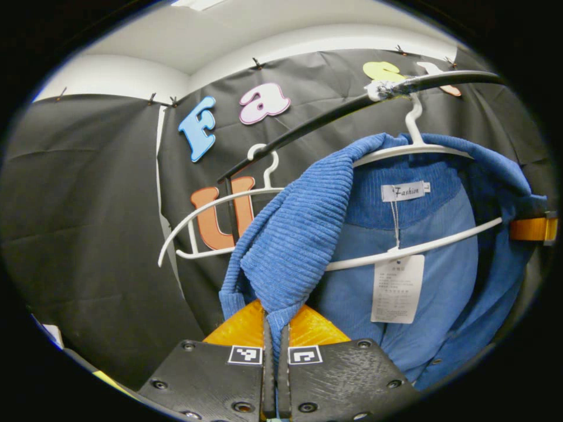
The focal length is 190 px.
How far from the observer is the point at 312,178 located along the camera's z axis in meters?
0.12

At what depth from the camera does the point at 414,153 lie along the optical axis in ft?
0.41

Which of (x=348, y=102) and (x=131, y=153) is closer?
(x=348, y=102)

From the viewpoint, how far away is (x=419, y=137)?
0.394 feet

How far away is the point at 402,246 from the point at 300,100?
0.65 metres

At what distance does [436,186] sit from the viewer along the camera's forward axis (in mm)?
126

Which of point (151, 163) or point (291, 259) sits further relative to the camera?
point (151, 163)

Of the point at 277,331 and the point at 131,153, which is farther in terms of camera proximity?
the point at 131,153

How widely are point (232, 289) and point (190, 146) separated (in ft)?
2.60

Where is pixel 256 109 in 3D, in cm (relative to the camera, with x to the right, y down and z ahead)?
(-9.3, -44.6, 62.2)

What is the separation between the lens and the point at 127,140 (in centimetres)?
59.1

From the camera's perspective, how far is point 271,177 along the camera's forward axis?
1.988ft

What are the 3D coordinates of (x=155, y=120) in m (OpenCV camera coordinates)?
(-0.663, -0.555, 0.722)

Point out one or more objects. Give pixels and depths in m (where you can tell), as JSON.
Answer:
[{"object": "empty hanger", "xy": [214, 225]}, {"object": "white hanger", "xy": [420, 249]}, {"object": "blue sweater", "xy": [308, 223], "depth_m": 0.109}, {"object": "black rail", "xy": [326, 117], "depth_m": 0.185}, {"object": "paper tag", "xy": [397, 288]}]

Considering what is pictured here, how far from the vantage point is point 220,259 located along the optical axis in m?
0.66

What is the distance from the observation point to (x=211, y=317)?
2.282 feet

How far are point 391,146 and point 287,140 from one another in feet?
0.49

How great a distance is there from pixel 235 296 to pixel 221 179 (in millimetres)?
376
